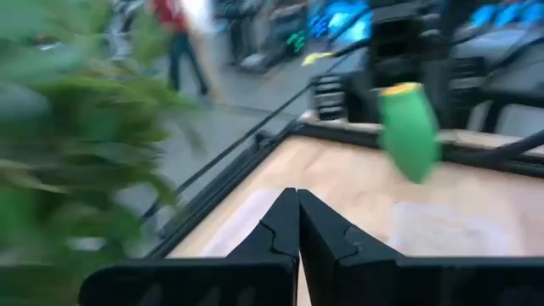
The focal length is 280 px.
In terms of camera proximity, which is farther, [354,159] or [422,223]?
[354,159]

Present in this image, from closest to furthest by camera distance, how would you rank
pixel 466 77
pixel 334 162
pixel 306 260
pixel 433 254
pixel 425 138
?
1. pixel 306 260
2. pixel 425 138
3. pixel 466 77
4. pixel 433 254
5. pixel 334 162

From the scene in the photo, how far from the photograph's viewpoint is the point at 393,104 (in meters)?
0.248

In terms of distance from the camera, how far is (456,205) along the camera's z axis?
21.88 inches

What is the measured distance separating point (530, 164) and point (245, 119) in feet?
8.614

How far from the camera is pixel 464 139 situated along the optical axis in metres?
0.759

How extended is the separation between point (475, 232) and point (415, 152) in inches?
14.80

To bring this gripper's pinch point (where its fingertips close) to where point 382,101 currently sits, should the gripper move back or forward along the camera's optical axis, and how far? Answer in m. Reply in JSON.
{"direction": "forward", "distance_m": 0.151}

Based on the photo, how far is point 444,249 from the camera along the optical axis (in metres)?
0.467

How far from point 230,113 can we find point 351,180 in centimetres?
271.2

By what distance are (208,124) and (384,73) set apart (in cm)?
282.2

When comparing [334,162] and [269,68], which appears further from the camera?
[269,68]

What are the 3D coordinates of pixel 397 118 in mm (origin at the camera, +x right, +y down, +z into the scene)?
(110, -33, 244)

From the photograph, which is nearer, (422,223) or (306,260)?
(306,260)

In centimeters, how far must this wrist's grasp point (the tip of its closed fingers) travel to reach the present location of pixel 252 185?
56.1

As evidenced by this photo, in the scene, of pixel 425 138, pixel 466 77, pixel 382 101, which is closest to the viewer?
pixel 425 138

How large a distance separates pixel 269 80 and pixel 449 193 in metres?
3.861

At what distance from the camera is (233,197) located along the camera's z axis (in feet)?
2.075

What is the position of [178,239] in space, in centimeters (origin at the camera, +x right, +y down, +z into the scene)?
(-18.4, 16.0, 52.4)

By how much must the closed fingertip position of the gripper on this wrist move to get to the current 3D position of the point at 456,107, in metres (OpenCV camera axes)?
(0.198, -0.074, 0.201)

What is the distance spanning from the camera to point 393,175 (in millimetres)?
655

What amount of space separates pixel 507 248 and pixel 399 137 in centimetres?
39.4

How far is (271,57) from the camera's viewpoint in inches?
181.70

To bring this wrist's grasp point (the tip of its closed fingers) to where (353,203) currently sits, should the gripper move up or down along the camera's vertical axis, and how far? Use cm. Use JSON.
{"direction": "down", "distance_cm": 8.3}

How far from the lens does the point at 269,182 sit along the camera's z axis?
673 mm

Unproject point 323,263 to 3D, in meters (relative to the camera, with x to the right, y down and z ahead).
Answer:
(0.013, 0.028, 0.070)

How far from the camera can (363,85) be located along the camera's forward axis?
0.300 meters
